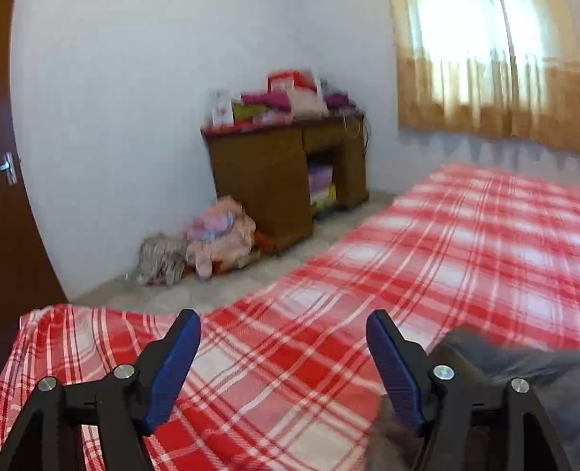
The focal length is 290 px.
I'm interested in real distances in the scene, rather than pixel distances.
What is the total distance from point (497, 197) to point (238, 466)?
0.89m

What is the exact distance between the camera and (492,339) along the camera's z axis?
0.27 m

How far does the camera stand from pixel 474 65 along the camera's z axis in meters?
1.39

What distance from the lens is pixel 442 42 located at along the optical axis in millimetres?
1465

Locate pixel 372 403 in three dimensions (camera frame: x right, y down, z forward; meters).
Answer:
(0.077, 0.154, 0.227)

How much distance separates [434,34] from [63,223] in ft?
8.67

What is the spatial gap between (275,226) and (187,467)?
5.014 feet

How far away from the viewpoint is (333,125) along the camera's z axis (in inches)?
73.61

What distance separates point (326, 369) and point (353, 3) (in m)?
2.58

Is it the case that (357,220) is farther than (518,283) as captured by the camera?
Yes

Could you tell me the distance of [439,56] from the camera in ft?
5.01

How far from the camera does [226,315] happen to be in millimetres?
380

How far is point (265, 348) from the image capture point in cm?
31.1

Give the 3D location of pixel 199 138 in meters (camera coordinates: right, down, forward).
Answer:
(-0.588, -0.638, 1.753)

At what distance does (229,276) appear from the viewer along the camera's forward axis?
62.51 inches

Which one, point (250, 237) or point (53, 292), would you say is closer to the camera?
point (53, 292)

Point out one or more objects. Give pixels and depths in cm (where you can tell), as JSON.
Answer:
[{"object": "red-and-white plaid bed", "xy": [489, 250], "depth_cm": 44.2}, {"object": "wooden desk", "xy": [284, 176], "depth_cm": 162.5}, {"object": "large grey padded garment", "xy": [569, 401]}]

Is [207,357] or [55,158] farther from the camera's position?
[55,158]
